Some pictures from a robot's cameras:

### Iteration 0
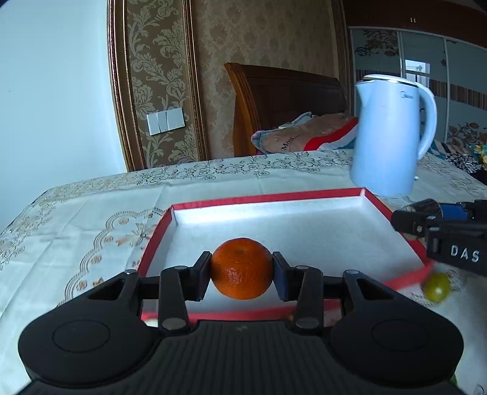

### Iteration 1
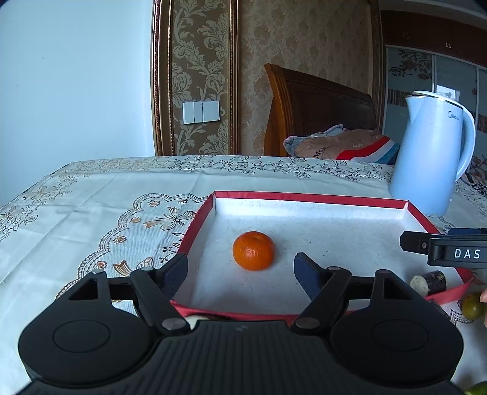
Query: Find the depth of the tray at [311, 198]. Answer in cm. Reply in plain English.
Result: Its depth is about 31.4 cm.
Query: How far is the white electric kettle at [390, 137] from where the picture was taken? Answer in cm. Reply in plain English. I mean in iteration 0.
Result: I'd estimate 34.3 cm.
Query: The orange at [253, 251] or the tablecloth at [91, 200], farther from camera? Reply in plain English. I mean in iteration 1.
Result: The tablecloth sits farther back.
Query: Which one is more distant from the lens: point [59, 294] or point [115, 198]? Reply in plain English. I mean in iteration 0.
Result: That would be point [115, 198].
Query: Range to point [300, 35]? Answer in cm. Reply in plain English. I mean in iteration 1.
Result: About 116.7 cm.
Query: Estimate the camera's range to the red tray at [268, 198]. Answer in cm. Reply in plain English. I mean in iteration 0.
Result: The camera is 34.3 cm from the red tray at [268, 198].
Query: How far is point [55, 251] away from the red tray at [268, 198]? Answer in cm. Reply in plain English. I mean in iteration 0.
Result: Close to 37.6 cm.
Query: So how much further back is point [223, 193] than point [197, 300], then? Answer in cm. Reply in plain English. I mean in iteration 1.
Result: That's about 12.5 cm.
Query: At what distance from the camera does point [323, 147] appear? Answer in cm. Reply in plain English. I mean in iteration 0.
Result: Somewhere near 103.1 cm.
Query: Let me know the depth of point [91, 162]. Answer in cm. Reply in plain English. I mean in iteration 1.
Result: 58.7 cm, roughly.
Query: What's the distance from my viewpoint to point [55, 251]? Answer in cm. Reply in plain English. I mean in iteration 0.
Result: It's 29.1 cm away.
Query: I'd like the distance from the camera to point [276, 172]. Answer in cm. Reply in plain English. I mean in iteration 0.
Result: The depth is 50.6 cm.
